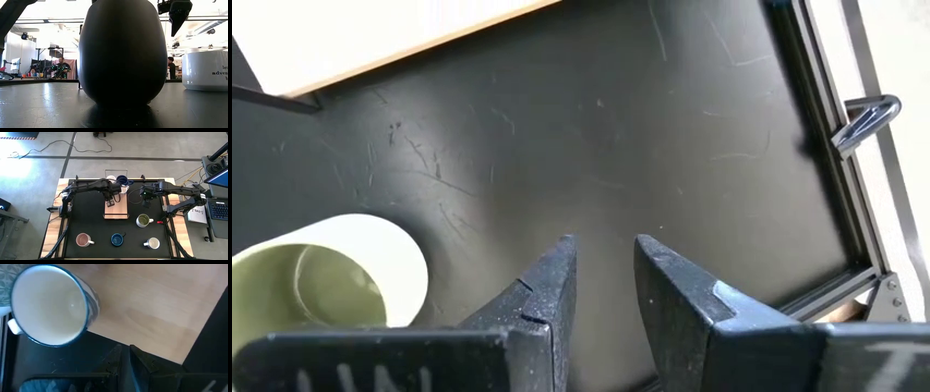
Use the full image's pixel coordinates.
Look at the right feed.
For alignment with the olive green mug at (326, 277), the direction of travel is left.
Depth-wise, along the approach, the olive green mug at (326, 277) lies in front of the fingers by 14 centimetres.
